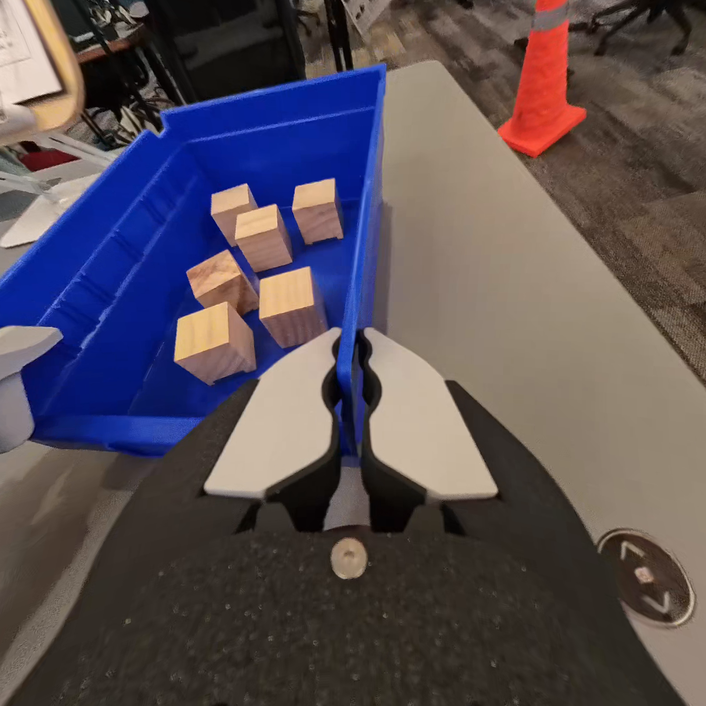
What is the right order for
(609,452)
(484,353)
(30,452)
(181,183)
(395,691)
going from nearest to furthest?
(395,691), (609,452), (484,353), (30,452), (181,183)

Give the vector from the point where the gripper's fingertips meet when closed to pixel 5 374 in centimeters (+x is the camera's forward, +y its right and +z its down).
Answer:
(0.8, -17.7, 2.0)

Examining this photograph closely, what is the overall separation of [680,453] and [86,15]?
2.196 metres

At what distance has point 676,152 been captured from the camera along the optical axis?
1.283 metres

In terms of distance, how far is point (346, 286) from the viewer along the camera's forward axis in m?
0.255

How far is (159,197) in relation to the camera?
26.3 cm

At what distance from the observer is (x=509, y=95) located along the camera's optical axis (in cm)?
181.2

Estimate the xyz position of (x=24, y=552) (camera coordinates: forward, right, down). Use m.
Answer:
(0.190, -0.211, 0.128)

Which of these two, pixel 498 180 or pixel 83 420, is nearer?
pixel 83 420

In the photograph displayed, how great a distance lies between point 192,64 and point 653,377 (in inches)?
66.42

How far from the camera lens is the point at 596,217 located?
46.40 inches

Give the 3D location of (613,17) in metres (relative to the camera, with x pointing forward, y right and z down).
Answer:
(2.064, 1.813, -2.341)

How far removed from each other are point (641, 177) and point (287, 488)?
73.61 inches

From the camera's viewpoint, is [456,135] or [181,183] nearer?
[181,183]

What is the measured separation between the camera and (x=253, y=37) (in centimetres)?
114.5

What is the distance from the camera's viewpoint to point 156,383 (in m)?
0.237

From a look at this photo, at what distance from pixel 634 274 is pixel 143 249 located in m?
1.387

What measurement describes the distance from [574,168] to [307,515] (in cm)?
183.6

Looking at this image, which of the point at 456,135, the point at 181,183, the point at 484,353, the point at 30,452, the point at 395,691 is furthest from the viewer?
the point at 456,135

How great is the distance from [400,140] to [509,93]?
7.082 ft

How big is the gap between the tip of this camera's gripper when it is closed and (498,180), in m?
0.265

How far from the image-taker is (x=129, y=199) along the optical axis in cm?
23.9

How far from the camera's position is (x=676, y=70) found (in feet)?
5.269

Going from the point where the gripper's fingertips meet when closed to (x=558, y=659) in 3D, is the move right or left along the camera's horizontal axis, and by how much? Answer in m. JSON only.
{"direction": "right", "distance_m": 0.028}

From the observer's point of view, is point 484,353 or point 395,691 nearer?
point 395,691

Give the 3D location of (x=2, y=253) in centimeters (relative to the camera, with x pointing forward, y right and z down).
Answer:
(42.4, -50.2, -14.3)

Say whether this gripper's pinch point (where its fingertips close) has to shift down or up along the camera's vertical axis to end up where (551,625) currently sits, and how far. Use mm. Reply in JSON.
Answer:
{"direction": "down", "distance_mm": 49}
